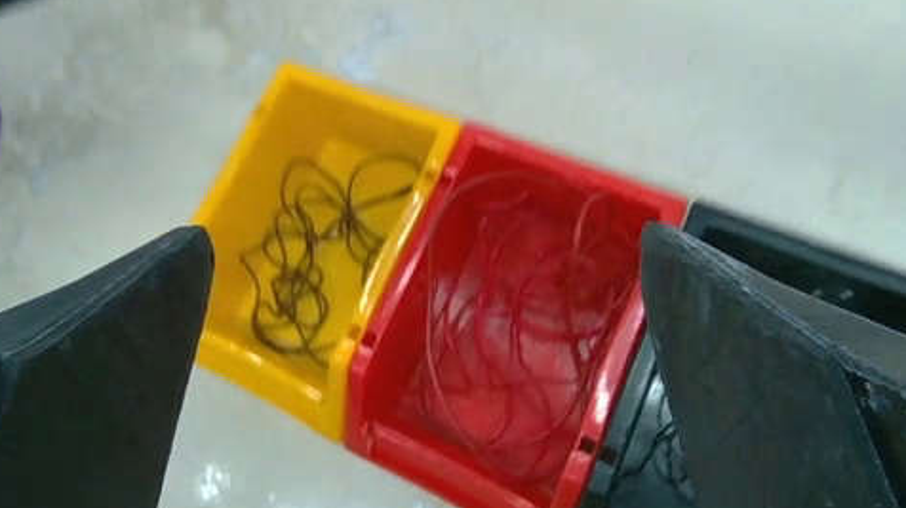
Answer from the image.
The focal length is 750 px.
Compared with the jaws, the yellow bin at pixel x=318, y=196 is off to the left.
The separation between the fingertips and the red tray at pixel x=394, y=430 measures 27 cm.
For the fingertips to be even with the yellow bin, the arm must advance 21 cm.
